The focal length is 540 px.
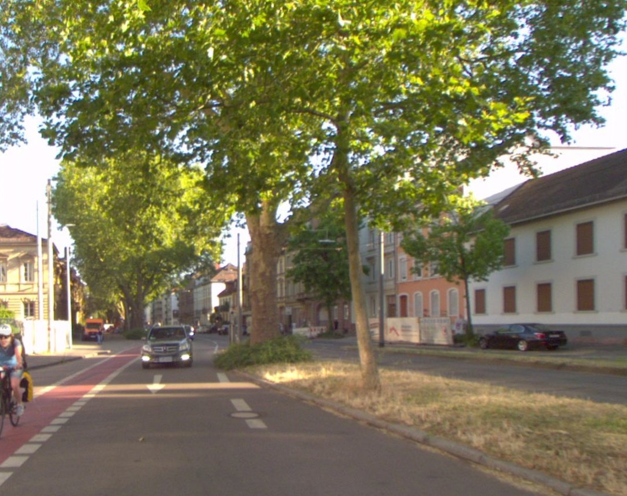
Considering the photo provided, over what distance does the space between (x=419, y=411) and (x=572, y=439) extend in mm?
2066

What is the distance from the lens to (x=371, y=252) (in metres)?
59.4

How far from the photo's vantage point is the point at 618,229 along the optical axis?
35.3 metres

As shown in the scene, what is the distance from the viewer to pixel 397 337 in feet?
139

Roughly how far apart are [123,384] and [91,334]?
41327 millimetres

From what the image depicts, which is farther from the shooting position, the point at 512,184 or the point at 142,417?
the point at 512,184

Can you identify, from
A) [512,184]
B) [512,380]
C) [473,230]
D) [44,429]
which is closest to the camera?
[44,429]

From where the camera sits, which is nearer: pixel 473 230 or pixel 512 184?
pixel 473 230

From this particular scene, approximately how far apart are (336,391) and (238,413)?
7.28 feet

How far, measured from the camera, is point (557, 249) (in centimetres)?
3890

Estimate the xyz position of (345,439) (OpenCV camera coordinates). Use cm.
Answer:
(40, 266, 764)

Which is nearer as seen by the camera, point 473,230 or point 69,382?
point 69,382

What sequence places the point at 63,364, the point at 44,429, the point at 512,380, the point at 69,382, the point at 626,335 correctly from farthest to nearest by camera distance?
1. the point at 626,335
2. the point at 63,364
3. the point at 512,380
4. the point at 69,382
5. the point at 44,429

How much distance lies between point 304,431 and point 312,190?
12.1 ft

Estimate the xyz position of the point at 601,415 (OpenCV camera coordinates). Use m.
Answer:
(4.19, 2.66, 9.69)

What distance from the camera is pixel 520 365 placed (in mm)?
20837

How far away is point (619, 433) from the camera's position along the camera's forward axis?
7732 mm

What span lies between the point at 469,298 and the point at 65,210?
44.5 m

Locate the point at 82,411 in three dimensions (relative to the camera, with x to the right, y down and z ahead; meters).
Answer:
(-4.45, 3.14, 9.47)

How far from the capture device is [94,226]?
176 feet

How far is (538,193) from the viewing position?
44.5m

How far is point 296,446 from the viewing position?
716cm

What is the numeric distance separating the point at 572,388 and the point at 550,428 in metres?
7.80
